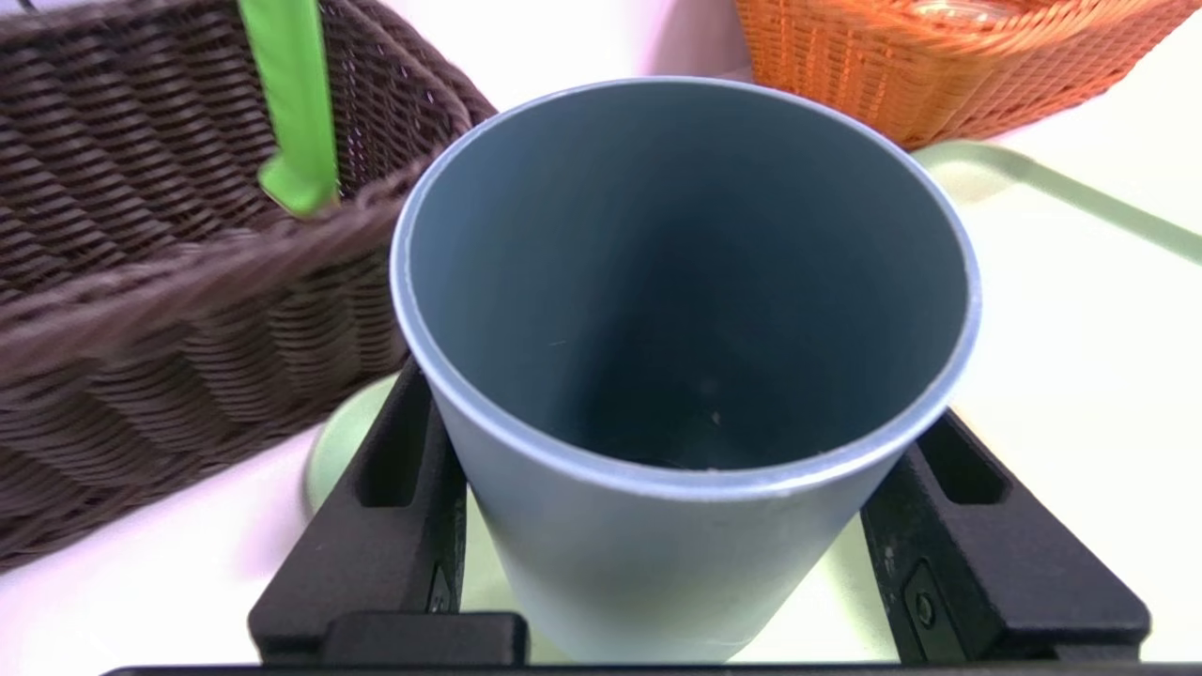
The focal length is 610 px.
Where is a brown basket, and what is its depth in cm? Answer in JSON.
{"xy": [932, 78], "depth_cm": 28.1}
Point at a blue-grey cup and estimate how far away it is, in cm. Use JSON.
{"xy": [686, 289], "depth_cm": 12.6}
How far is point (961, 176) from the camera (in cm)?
33.3
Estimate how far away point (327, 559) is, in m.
0.073
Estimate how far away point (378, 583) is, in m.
0.070
